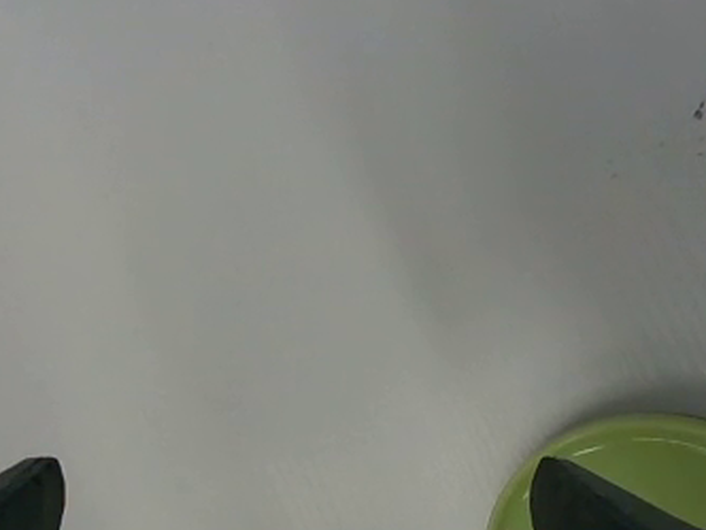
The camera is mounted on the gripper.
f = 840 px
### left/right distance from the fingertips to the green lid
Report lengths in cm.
Right by 12.3 centimeters

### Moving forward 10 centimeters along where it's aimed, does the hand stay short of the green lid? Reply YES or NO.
NO

